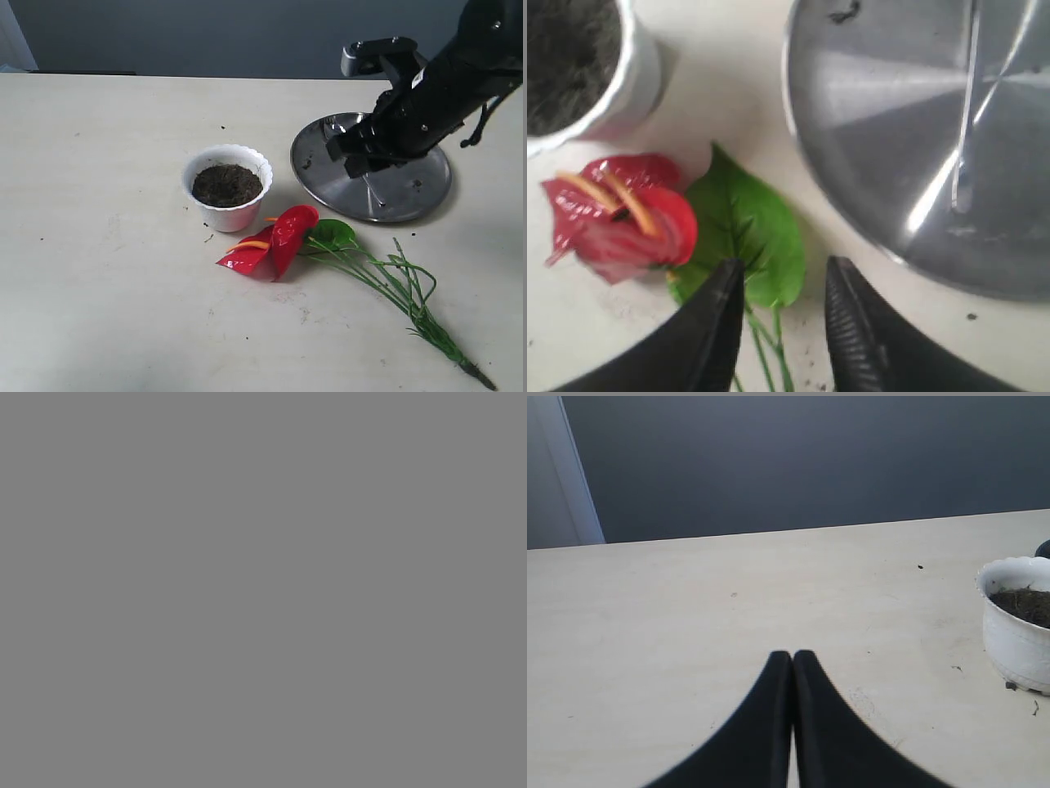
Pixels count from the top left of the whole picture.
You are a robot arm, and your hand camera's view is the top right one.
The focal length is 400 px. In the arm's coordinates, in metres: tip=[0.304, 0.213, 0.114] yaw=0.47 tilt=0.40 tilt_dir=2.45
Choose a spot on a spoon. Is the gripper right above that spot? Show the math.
Spoon: at (969, 91)
Going straight down, the gripper lands at: (817, 233)
Error right in the image: about 0.088 m
Error up in the image: about 0.089 m
Image right, in the arm's axes = (cos(yaw), sin(yaw)) = (cos(0.47), sin(0.47)) = (0.892, 0.453)
Image up, in the arm's axes = (-sin(yaw), cos(yaw)) = (-0.453, 0.892)
Move = error right * image right + error up * image up = 0.088 * (0.892, 0.453) + 0.089 * (-0.453, 0.892) = (0.038, 0.119) m
Target = tip + move = (0.304, 0.213) + (0.038, 0.119) = (0.342, 0.332) m
Distance to move = sqrt(0.038^2 + 0.119^2) = 0.125 m
Lined up (within 0.02 m)? 0.125 >= 0.02, so no
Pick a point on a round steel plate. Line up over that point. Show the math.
Round steel plate: at (879, 123)
Going straight down, the gripper lands at: (817, 233)
Error right in the image: about 0.035 m
Error up in the image: about 0.070 m
Image right, in the arm's axes = (cos(yaw), sin(yaw)) = (cos(0.47), sin(0.47)) = (0.892, 0.453)
Image up, in the arm's axes = (-sin(yaw), cos(yaw)) = (-0.453, 0.892)
Move = error right * image right + error up * image up = 0.035 * (0.892, 0.453) + 0.070 * (-0.453, 0.892) = (0.000, 0.078) m
Target = tip + move = (0.304, 0.213) + (0.000, 0.078) = (0.304, 0.291) m
Distance to move = sqrt(0.000^2 + 0.078^2) = 0.078 m
Lined up already (within 0.02 m)? 0.078 >= 0.02, so no
